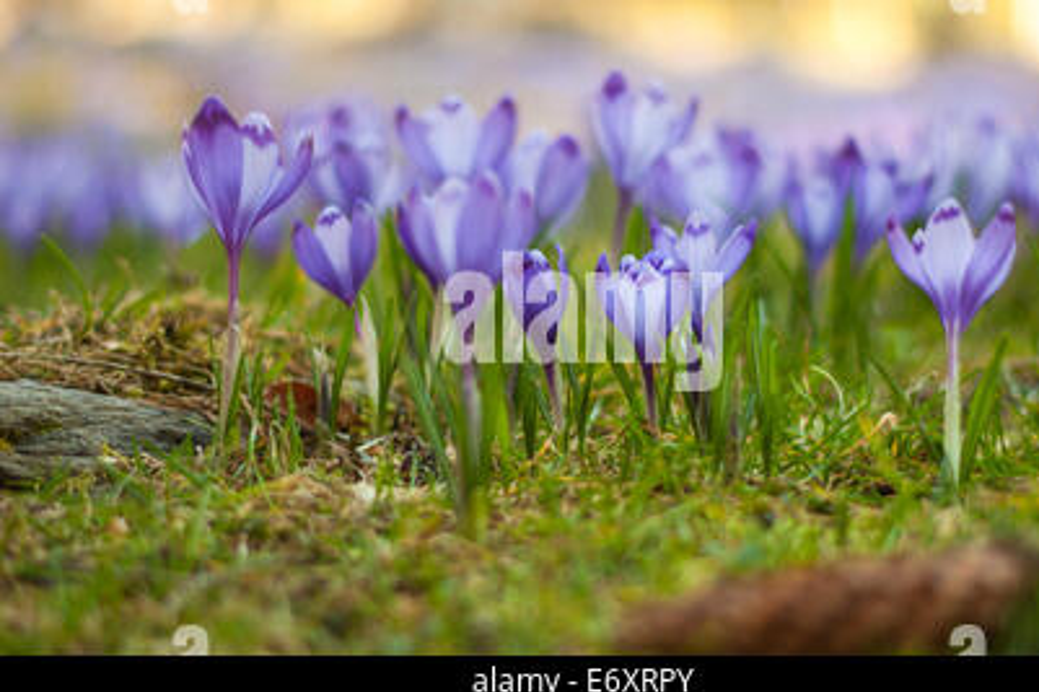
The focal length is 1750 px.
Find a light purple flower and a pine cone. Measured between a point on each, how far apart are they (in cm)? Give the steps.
Light purple flower: pixel (643, 307), depth ≈ 53.5 cm
Pine cone: pixel (840, 605), depth ≈ 42.2 cm
Gap in the image plane ≈ 8.7 cm
Depth gap = 53.5 - 42.2 = 11.3 cm
Distance = sqrt(gap in the image plane^2 + depth gap^2) = sqrt(8.7^2 + 11.3^2) = 14.3 cm
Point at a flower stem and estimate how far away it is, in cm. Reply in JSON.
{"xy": [229, 351], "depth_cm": 55.9}
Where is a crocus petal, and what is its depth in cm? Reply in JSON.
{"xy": [216, 167], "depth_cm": 54.9}
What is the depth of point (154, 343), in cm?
64.5
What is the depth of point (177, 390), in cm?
63.3
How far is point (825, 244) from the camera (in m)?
0.718
